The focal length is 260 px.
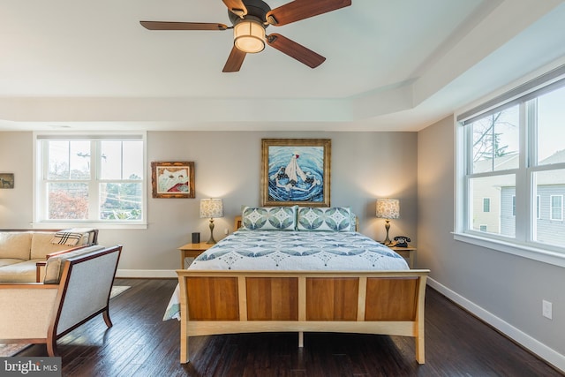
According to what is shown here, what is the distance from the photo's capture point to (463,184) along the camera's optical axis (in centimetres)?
321

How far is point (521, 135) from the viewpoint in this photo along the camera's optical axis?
95.2 inches

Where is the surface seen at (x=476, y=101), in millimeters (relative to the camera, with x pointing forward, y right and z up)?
(2877, 2126, 959)

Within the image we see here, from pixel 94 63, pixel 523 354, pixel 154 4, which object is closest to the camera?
pixel 154 4

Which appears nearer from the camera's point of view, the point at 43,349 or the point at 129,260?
the point at 43,349

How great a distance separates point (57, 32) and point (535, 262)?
14.2 ft

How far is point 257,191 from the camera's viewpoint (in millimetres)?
4207

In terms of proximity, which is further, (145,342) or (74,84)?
(74,84)

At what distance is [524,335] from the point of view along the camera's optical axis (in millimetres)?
2254

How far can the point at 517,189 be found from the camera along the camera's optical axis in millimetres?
2445

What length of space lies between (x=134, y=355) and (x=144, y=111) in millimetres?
2921

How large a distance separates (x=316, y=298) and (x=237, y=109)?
8.72ft

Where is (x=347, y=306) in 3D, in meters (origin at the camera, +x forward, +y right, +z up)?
(2.11, 0.52, -0.95)

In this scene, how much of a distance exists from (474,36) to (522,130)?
1020 mm

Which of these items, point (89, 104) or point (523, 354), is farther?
point (89, 104)

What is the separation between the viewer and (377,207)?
3.97 metres

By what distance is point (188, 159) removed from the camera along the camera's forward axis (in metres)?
4.23

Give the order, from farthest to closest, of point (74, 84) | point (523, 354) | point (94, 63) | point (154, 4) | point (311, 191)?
point (311, 191), point (74, 84), point (94, 63), point (523, 354), point (154, 4)

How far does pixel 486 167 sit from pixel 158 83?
3837 millimetres

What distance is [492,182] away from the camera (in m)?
2.82

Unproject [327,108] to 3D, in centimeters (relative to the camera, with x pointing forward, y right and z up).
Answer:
(362, 63, 111)

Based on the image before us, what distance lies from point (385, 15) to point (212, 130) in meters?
2.96

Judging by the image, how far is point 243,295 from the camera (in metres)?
2.08
